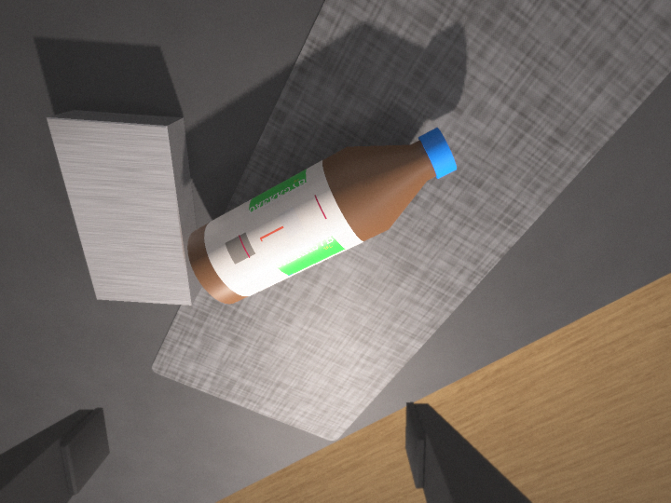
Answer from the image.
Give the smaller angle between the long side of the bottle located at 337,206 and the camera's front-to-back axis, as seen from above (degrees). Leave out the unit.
59
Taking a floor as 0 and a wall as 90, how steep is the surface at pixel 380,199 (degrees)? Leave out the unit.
26
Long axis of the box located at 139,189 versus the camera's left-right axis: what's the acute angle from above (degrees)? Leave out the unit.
86
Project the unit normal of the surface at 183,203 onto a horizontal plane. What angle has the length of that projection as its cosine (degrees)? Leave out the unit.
0
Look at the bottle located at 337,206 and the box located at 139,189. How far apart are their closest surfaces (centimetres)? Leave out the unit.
0.8
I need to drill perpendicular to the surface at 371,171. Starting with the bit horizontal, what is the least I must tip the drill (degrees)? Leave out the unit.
46
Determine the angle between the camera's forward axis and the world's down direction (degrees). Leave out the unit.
29
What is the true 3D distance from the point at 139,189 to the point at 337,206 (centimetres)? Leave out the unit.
14.1
